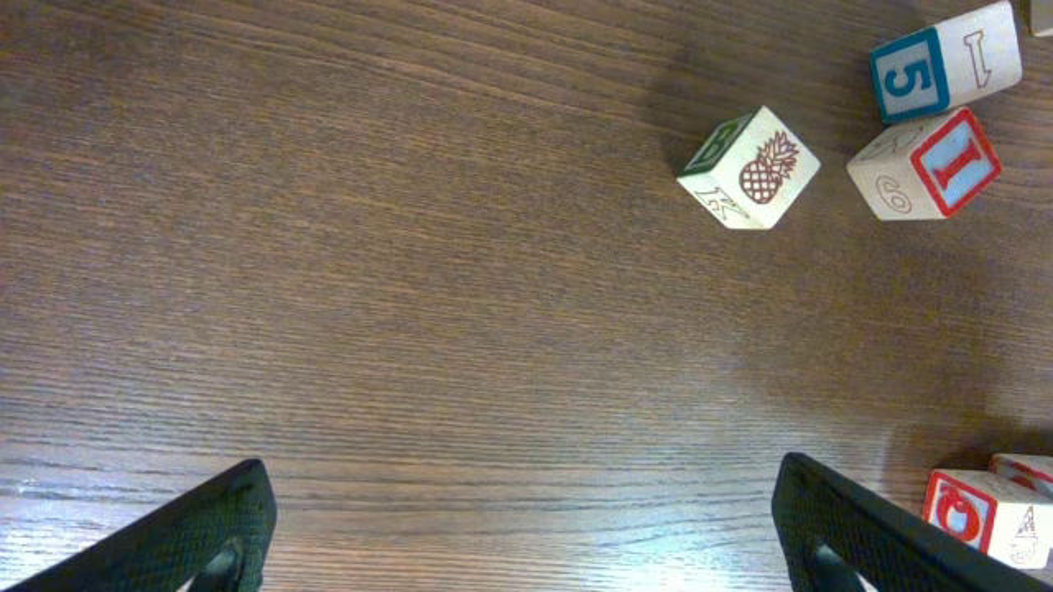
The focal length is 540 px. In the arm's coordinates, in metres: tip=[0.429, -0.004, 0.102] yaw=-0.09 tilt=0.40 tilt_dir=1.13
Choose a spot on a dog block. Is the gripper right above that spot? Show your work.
Dog block: at (927, 165)
Spot straight below the gripper: (482, 359)
Gap right in the image ≈ 0.158 m
Gap up in the image ≈ 0.074 m
Image right, in the arm's axes = (cos(yaw), sin(yaw)) = (cos(-0.09), sin(-0.09)) = (0.996, -0.090)
Image up, in the arm's axes = (-sin(yaw), cos(yaw)) = (0.090, 0.996)
Move = gap right · image right + gap up · image up = 0.158 · (0.996, -0.090) + 0.074 · (0.090, 0.996) = (0.164, 0.059) m
New position = tip + move = (0.429, -0.004) + (0.164, 0.059) = (0.593, 0.055) m
Length of the move = √(0.164² + 0.059²) = 0.174 m
Lined up (within 0.02 m)? 0.174 ≥ 0.02, so no
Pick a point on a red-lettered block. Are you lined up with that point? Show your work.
Red-lettered block: at (981, 508)
Spot straight below the gripper: (482, 359)
Gap right in the image ≈ 0.208 m
Gap up in the image ≈ -0.064 m
Image right, in the arm's axes = (cos(yaw), sin(yaw)) = (cos(-0.09), sin(-0.09)) = (0.996, -0.090)
Image up, in the arm's axes = (-sin(yaw), cos(yaw)) = (0.090, 0.996)
Move = gap right · image right + gap up · image up = 0.208 · (0.996, -0.090) + (-0.064) · (0.090, 0.996) = (0.201, -0.082) m
New position = tip + move = (0.429, -0.004) + (0.201, -0.082) = (0.630, -0.086) m
Length of the move = √(0.201² + (-0.082)²) = 0.217 m
Lined up (within 0.02 m)? 0.217 ≥ 0.02, so no
